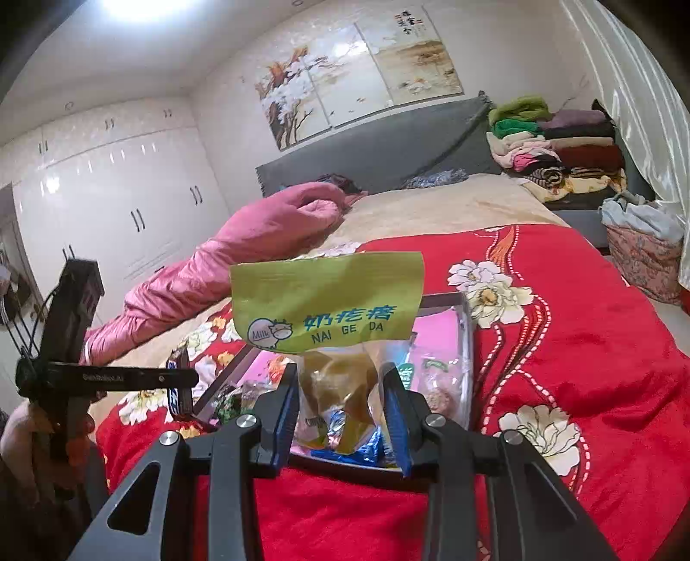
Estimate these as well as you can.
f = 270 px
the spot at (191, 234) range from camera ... 95 in
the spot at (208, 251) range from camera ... 32 in
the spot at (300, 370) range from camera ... 4 in
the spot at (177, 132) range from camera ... 84 in
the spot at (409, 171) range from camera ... 70 in
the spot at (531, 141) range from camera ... 40 in
